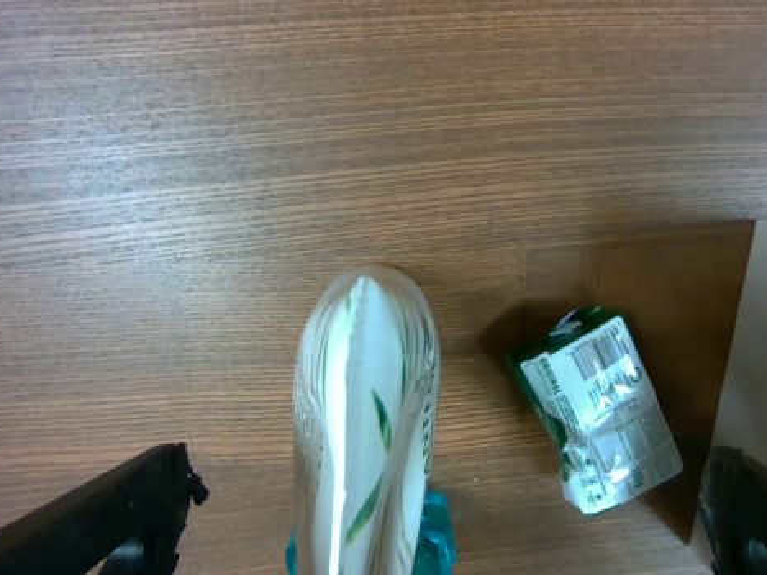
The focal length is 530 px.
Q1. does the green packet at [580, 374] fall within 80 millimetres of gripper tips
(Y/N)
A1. N.

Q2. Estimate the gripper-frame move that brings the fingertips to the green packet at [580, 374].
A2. Right by 60 millimetres, down by 69 millimetres, forward by 125 millimetres.

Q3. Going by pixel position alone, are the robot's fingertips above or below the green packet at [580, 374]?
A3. Below.

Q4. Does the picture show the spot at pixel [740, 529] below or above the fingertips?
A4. Below.

